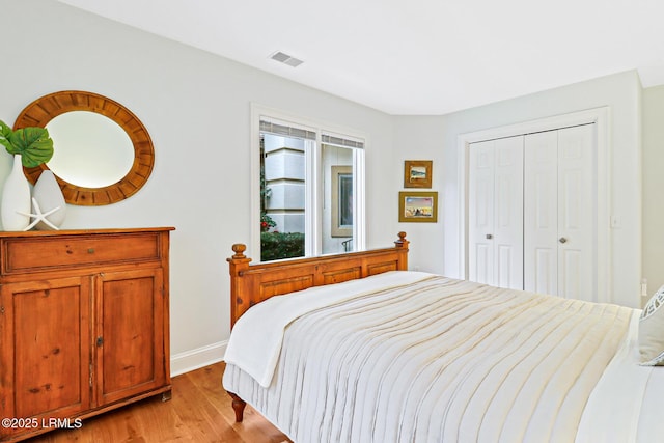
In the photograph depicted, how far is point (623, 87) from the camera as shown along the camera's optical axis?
9.77 ft

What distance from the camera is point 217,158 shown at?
2.73m

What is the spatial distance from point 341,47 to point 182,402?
283 centimetres

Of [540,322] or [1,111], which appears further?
[1,111]

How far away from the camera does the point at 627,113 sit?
296cm

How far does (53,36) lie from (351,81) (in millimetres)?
2312

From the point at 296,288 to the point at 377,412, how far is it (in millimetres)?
1088

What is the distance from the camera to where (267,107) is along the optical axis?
303 cm

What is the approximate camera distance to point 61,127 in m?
2.03

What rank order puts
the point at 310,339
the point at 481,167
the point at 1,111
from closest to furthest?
1. the point at 310,339
2. the point at 1,111
3. the point at 481,167

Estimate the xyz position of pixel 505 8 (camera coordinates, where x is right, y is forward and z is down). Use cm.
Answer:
(113, 208, -139)

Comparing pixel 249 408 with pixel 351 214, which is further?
pixel 351 214

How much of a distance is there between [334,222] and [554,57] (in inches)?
103

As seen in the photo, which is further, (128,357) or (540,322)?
(128,357)

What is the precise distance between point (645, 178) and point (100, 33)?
4.97 m

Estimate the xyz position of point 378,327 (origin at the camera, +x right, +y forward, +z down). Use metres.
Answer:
(0.21, 1.44, 0.48)

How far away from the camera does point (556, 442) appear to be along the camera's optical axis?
0.80 metres

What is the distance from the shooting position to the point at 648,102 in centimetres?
327

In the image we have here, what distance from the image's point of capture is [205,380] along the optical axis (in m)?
2.40

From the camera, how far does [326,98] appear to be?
3.55 m

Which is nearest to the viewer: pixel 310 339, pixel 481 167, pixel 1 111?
pixel 310 339

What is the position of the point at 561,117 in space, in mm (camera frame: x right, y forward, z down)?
(2397, 3326, -1082)

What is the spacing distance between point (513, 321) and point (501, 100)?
10.1 ft
